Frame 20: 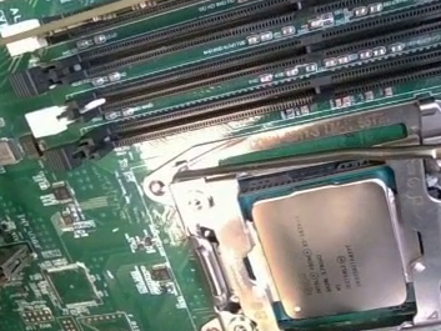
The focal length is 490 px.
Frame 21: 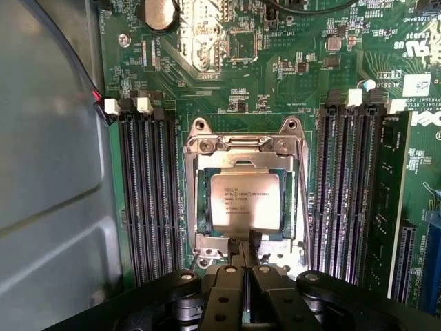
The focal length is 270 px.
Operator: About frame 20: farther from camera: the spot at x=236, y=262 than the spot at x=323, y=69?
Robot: yes
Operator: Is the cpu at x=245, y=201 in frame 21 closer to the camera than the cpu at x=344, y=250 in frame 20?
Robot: no
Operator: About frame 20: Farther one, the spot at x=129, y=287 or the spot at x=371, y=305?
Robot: spot at x=129, y=287
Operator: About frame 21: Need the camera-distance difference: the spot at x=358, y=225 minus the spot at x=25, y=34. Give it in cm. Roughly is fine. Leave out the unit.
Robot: 5
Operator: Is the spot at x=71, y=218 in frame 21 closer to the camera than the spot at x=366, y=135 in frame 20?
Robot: no
